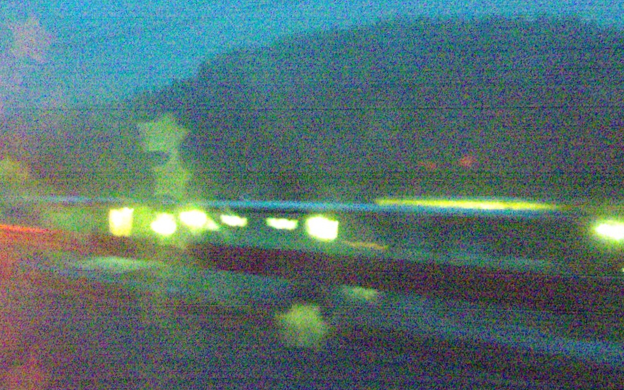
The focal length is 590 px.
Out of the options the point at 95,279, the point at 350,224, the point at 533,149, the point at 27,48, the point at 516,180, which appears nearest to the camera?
the point at 27,48

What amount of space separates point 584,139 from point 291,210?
21.0 meters

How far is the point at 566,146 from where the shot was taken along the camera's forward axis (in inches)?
756

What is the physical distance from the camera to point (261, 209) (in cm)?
3968

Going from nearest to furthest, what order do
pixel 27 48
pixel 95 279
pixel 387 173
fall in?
1. pixel 27 48
2. pixel 387 173
3. pixel 95 279

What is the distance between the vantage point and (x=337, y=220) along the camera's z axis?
34.8 m

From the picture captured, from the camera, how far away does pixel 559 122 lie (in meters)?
19.0

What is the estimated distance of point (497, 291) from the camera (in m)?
29.9

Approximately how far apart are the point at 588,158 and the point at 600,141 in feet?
2.08

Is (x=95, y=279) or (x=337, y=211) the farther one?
(x=337, y=211)

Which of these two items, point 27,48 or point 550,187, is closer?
point 27,48

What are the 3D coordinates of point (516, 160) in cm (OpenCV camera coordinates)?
(614, -108, 1952)

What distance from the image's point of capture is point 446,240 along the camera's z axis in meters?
31.4

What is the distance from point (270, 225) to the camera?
124 ft

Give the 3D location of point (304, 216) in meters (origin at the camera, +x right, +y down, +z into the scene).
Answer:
(-0.57, 1.22, 35.71)

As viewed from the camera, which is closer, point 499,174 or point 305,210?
point 499,174

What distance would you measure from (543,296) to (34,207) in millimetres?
33822

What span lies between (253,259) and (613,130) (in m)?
22.8

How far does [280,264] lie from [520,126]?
20530mm

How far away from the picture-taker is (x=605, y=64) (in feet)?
67.2

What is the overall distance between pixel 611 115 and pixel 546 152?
12.2 ft

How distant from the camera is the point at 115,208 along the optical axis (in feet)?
153

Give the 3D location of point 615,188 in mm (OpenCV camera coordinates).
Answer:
(8633, -230, 19018)
